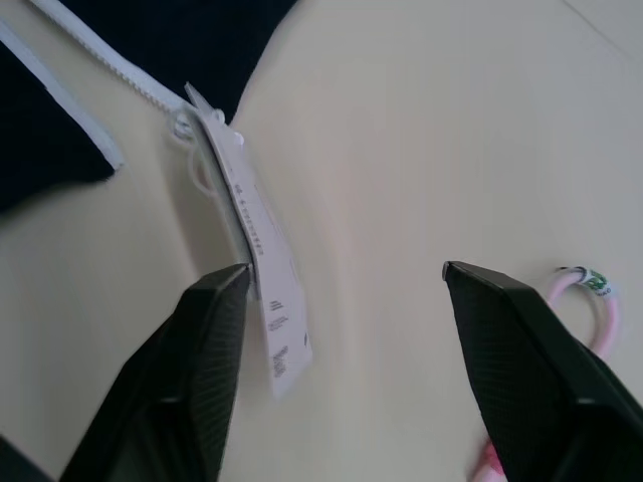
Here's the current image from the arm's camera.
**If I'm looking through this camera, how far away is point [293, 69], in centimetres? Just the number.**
22.5

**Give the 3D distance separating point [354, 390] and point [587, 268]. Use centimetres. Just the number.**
15.4

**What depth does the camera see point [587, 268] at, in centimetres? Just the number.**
22.4

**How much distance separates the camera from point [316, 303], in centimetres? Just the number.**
19.1

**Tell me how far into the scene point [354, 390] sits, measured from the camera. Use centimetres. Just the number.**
18.0

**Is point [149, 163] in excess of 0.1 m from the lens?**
Yes.

